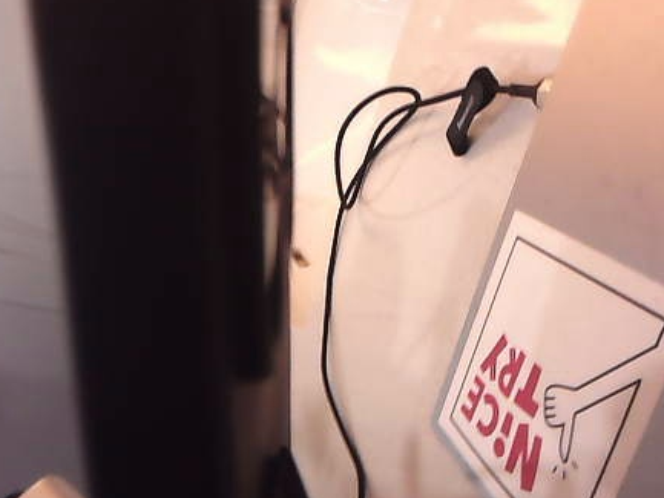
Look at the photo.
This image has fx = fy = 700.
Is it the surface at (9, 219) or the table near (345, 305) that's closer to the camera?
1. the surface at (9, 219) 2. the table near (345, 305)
2
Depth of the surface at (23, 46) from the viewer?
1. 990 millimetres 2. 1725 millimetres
1
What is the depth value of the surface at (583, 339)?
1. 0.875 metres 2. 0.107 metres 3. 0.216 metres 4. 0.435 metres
3
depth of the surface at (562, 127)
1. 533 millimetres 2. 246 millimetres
2
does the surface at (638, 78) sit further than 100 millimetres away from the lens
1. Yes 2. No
1
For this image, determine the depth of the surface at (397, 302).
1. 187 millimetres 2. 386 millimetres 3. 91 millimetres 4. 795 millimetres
2
